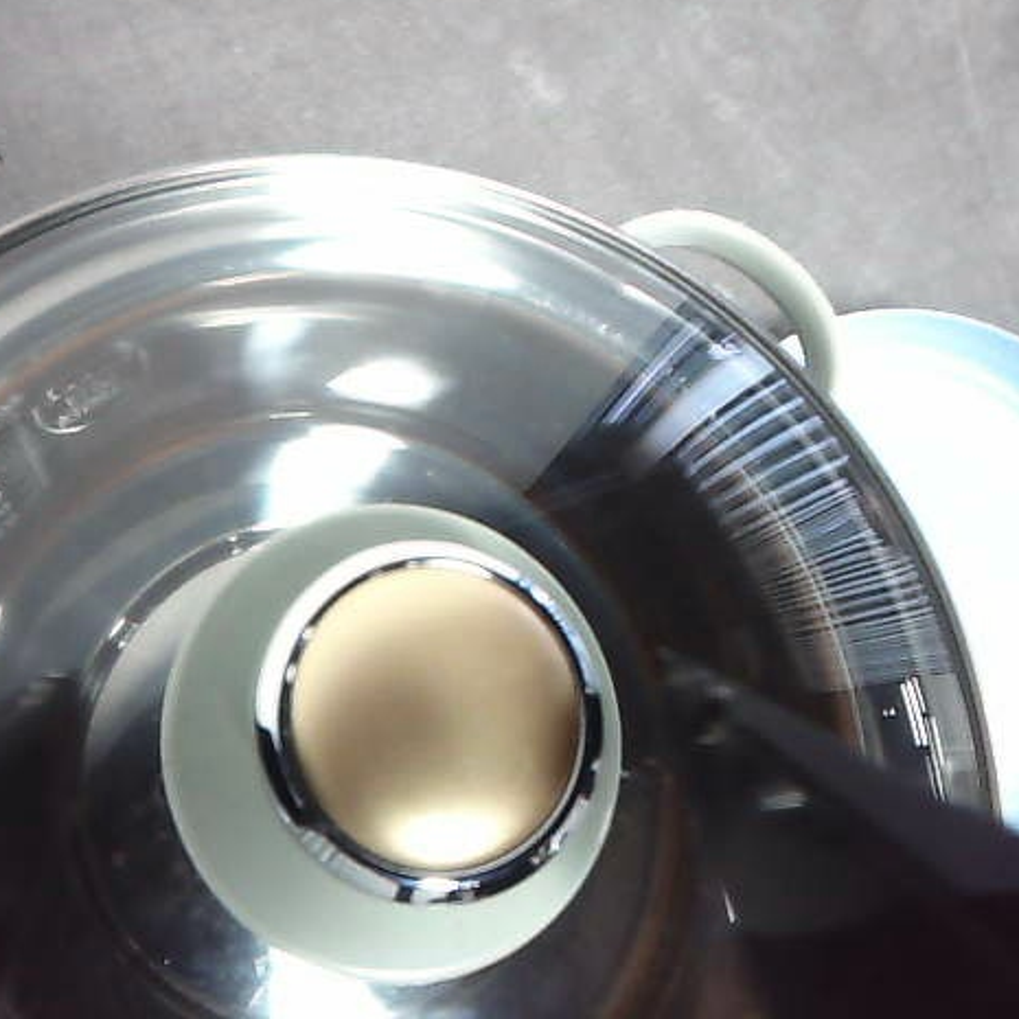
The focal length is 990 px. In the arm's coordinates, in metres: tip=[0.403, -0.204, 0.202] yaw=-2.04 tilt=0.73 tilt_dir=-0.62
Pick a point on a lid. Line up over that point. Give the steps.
Lid: pixel (101, 448)
Going straight down, the gripper lands at: (372, 695)
Error right in the picture ≈ -0.051 m
Error up in the picture ≈ 0.067 m
Picture right, in the arm's axes = (cos(yaw), sin(yaw)) = (cos(-2.04), sin(-2.04)) = (-0.452, -0.892)
Picture up, in the arm's axes = (-sin(yaw), cos(yaw)) = (0.892, -0.452)
Move = error right × picture right + error up × picture up = -0.051 × (-0.452, -0.892) + 0.067 × (0.892, -0.452) = (0.083, 0.015) m
New position = tip + move = (0.403, -0.204) + (0.083, 0.015) = (0.486, -0.189) m
Distance to move = √(0.083² + 0.015²) = 0.084 m
Lined up before moving (within 0.02 m)? 0.084 ≥ 0.02, so no
